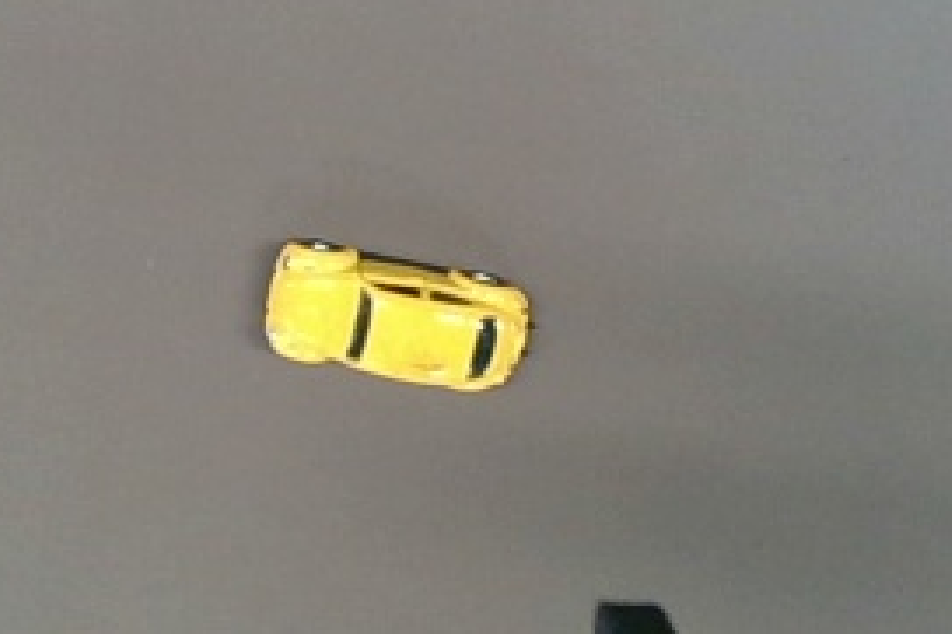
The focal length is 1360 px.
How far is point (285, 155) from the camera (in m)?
0.555
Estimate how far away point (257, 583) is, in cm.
58.7
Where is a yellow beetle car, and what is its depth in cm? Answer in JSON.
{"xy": [414, 324], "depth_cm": 52.7}
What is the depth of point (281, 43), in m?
0.547
